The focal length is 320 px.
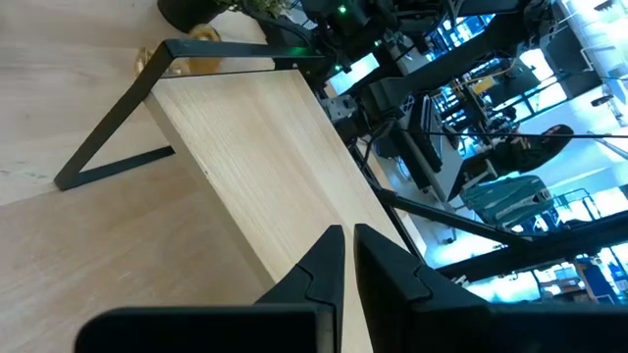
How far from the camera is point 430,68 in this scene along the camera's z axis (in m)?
0.576

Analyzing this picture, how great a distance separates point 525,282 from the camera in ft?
12.871

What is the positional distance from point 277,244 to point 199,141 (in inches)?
3.28

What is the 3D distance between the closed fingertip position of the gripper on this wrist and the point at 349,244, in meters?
0.178

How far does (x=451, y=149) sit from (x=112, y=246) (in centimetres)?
121.9

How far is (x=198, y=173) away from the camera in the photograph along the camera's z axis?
19.3cm

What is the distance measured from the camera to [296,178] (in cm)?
26.1

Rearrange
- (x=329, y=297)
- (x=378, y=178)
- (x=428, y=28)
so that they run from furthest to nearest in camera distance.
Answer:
(x=378, y=178)
(x=428, y=28)
(x=329, y=297)

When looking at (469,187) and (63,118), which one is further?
(469,187)

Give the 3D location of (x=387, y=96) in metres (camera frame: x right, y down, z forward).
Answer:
(0.136, -0.160, 0.611)

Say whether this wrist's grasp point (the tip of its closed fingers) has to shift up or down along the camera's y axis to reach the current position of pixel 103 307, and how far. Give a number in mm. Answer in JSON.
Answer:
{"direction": "down", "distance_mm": 82}

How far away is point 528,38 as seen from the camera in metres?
0.483

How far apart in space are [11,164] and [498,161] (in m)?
3.961

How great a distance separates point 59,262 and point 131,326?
0.896 feet

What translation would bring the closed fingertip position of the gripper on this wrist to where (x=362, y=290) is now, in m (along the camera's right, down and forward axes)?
(0.004, 0.014, -0.015)

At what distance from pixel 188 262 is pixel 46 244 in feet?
0.382

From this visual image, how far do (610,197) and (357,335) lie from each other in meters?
4.368

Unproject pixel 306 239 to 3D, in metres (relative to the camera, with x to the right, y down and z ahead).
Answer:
(-0.007, 0.045, 0.239)

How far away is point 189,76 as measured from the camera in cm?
21.8

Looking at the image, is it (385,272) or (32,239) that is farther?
(32,239)

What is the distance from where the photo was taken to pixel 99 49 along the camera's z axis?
346mm

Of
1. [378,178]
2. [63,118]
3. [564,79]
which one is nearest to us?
[63,118]

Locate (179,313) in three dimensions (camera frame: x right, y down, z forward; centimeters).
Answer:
(-1.5, 1.5, 3.6)

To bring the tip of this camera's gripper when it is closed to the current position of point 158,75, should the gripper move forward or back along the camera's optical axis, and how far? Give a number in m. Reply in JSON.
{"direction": "forward", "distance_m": 0.069}

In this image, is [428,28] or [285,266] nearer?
[285,266]

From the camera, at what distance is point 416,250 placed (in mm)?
722

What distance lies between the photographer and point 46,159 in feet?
0.862
